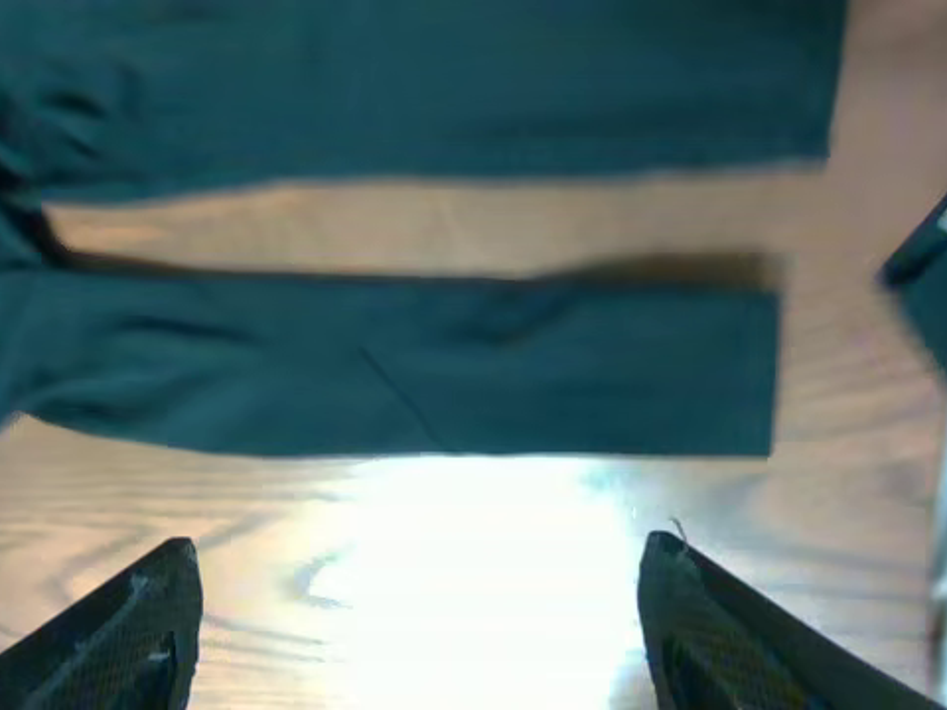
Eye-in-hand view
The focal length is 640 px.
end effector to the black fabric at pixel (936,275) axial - 0.18m
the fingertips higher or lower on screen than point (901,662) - higher
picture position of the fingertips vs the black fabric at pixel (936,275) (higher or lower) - lower
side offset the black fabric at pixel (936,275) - right by 0.21m
